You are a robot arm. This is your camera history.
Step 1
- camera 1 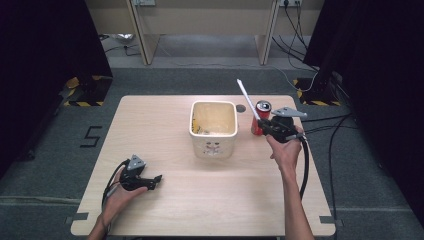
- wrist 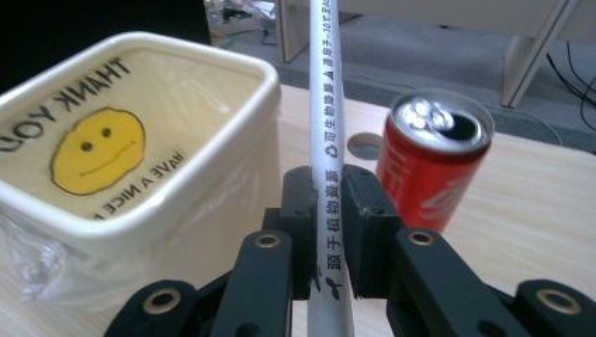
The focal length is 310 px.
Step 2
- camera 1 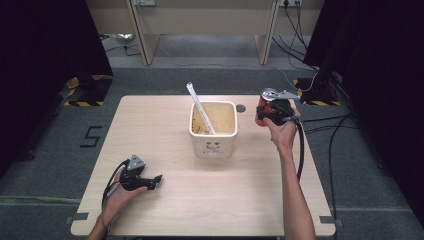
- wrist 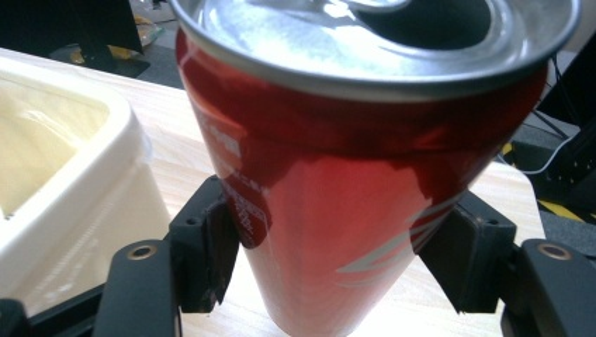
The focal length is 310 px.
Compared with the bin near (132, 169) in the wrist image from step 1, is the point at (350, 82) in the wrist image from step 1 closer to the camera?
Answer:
No.
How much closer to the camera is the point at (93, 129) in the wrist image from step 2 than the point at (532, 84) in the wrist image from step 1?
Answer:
1.4 m.
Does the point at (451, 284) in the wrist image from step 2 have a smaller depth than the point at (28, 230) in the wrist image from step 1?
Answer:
Yes.
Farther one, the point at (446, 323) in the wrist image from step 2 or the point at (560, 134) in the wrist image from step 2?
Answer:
The point at (560, 134) in the wrist image from step 2.
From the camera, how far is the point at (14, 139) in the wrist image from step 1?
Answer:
0.2 m.
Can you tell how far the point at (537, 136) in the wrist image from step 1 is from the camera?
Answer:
1.3 m.
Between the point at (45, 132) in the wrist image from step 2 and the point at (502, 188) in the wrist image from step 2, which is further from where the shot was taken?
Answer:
The point at (502, 188) in the wrist image from step 2.
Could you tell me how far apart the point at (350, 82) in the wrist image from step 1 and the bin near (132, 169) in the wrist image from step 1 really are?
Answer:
1.5 m.
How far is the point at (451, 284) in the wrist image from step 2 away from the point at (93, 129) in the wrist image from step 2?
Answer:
0.2 m.
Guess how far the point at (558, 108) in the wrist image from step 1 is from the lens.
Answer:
1.4 m.
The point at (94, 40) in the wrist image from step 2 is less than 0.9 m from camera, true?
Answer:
No.
